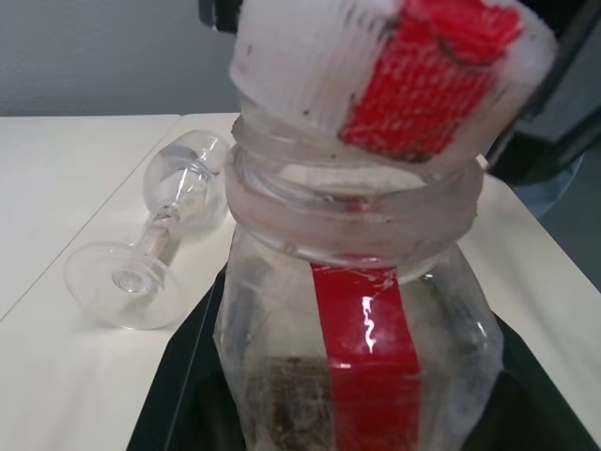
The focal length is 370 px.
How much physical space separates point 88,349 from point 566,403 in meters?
0.26

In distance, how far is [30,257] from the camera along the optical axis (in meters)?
0.32

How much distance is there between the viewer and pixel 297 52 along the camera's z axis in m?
0.07

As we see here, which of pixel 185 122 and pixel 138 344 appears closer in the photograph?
pixel 138 344

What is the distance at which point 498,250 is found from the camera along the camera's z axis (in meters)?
0.31

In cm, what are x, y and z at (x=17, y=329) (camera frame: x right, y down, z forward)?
(-19.8, 7.1, 25.5)

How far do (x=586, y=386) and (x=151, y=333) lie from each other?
0.27 m

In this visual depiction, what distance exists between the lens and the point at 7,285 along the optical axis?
0.955 ft

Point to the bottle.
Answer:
[358,348]

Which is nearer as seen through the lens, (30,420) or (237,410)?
(237,410)

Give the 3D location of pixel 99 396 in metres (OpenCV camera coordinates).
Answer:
(-0.118, 0.099, 0.214)

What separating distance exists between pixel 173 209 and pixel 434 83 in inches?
10.95

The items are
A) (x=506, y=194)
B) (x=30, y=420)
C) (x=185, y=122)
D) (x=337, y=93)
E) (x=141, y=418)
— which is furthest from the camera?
(x=185, y=122)

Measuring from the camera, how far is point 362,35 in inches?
2.86

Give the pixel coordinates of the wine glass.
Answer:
(154, 248)

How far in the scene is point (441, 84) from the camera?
7.0 cm

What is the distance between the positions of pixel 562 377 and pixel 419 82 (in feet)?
0.74

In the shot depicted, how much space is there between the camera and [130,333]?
247mm

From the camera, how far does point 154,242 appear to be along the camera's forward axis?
284mm
